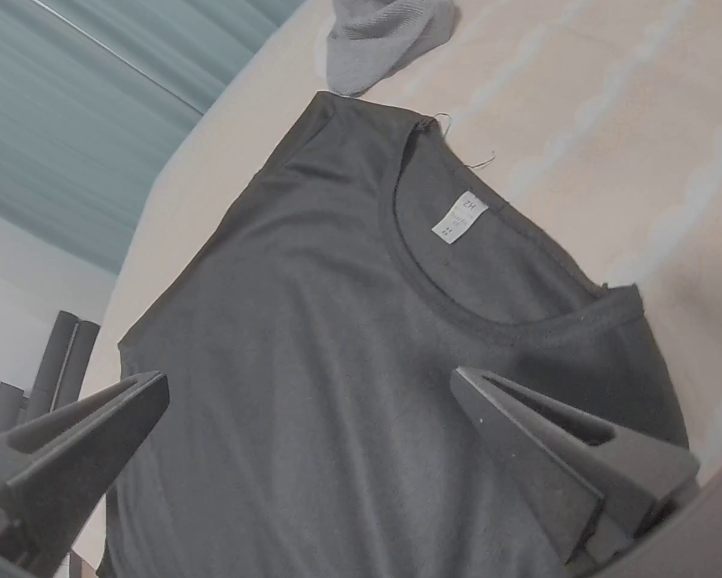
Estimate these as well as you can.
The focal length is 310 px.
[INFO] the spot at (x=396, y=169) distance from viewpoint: 0.220 metres.
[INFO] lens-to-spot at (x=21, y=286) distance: 1.411 metres.
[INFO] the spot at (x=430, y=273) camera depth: 0.185 metres.
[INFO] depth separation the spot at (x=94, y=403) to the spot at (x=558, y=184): 0.092 metres.
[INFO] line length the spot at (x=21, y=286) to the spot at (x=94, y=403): 2.649 metres.
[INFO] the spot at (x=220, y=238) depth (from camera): 0.372 metres.
